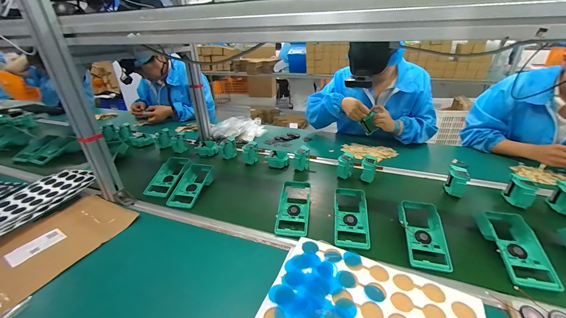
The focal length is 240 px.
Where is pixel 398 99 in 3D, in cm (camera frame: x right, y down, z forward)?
(49.4, -25.7, 103.9)

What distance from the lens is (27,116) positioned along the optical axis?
5.002 feet

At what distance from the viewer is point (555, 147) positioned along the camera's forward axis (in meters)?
0.831

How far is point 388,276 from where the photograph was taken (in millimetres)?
446

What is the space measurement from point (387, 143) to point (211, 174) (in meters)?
0.793

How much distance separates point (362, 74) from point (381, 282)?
70.8 centimetres

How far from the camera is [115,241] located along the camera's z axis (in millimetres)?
612

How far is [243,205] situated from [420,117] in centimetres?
85.1

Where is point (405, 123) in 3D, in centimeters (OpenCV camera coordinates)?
(52.3, -15.3, 103.1)

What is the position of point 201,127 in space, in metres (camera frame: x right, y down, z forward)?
(-0.368, -0.140, 1.093)

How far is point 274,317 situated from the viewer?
0.386 metres

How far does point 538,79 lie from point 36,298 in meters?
1.603

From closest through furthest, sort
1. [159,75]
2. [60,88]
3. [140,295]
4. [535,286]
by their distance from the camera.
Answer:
[535,286] < [60,88] < [140,295] < [159,75]

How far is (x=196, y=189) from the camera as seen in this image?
76.6 centimetres

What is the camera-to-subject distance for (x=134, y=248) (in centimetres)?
63.3

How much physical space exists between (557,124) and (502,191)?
40.0 centimetres

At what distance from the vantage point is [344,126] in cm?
119.4

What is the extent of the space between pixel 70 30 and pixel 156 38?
19.2cm

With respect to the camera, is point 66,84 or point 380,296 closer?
point 380,296

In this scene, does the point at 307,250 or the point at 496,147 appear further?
the point at 496,147

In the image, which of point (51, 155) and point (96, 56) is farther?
point (51, 155)

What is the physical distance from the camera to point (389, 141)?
1.112 metres

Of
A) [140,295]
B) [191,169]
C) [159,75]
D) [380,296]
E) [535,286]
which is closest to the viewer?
[380,296]
